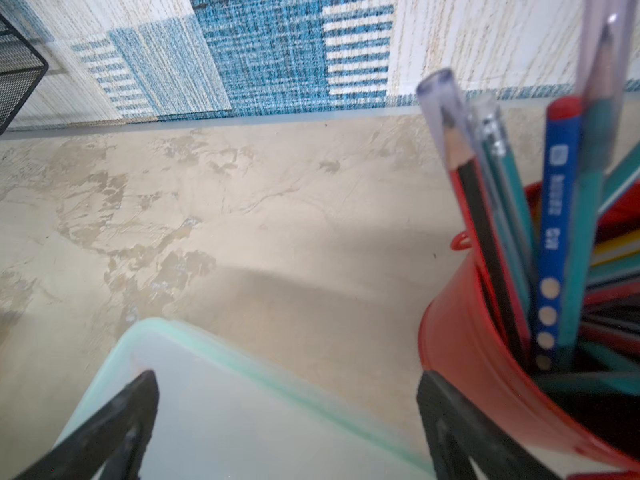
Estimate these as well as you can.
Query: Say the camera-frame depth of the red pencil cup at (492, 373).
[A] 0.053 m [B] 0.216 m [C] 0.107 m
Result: C
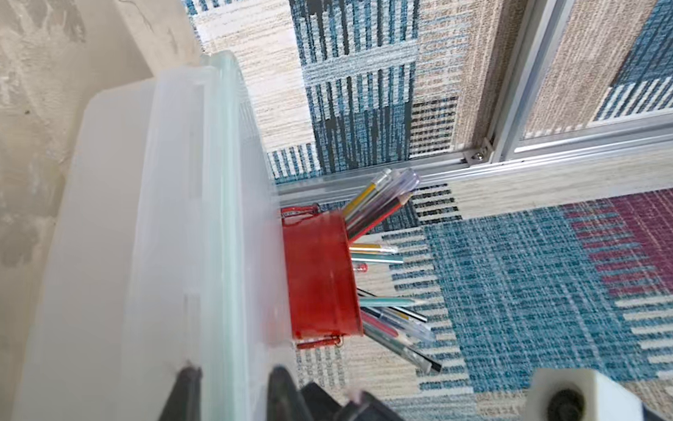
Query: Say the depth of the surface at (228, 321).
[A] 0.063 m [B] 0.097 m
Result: B
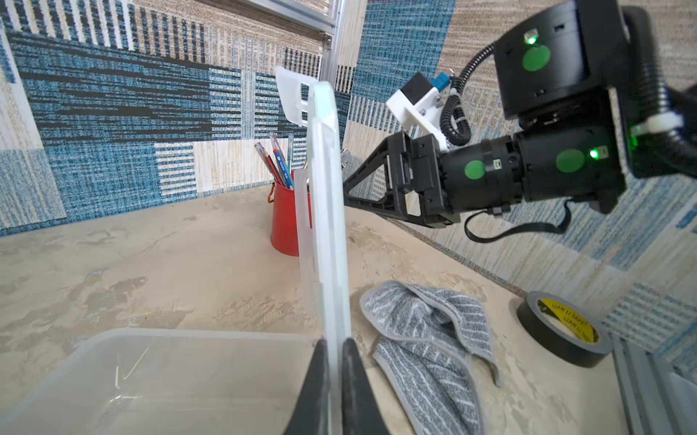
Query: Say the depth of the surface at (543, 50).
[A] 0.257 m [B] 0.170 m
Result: B
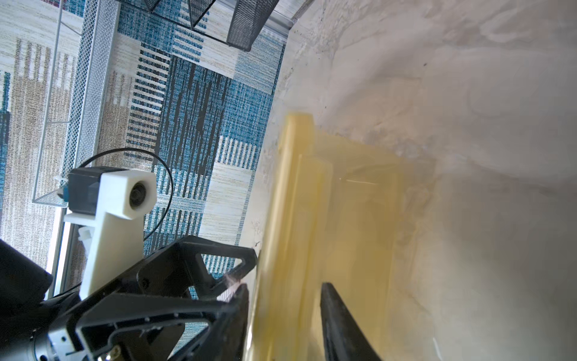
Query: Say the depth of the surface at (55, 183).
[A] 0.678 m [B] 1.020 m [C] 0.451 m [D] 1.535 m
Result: C
